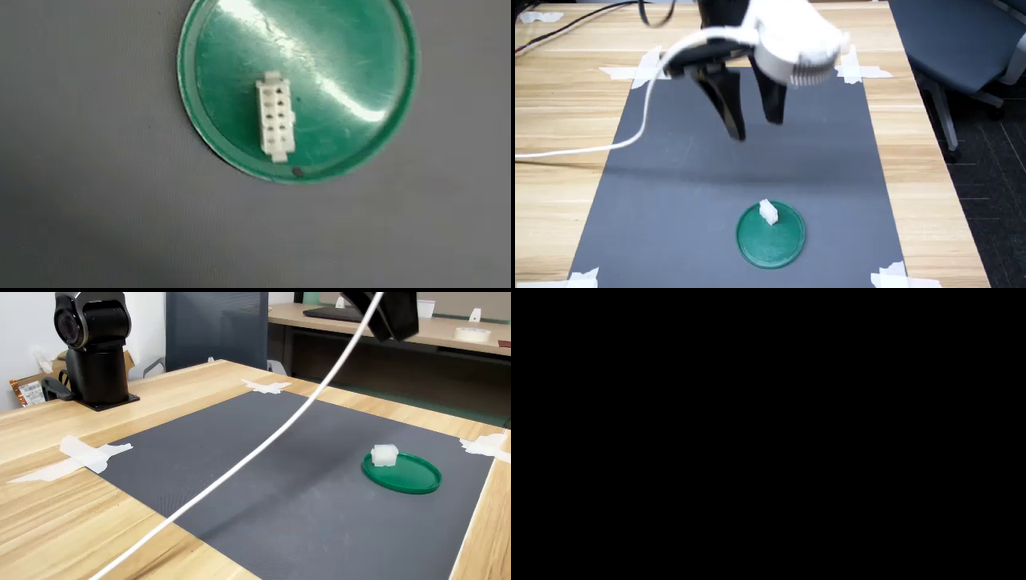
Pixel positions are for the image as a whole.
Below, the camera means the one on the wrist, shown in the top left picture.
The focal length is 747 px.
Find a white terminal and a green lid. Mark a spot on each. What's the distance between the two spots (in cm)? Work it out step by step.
White terminal: at (274, 115), depth ≈ 26.8 cm
Green lid: at (347, 26), depth ≈ 28.9 cm
Offset across the image ≈ 4.2 cm
Depth offset = 28.9 - 26.8 = 2.1 cm
Straight-line distance = √(offset across the image² + depth offset²) = √(4.2² + 2.1²) = 4.7 cm
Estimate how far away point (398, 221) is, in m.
0.296
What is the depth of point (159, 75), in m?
0.280
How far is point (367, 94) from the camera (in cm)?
29.1
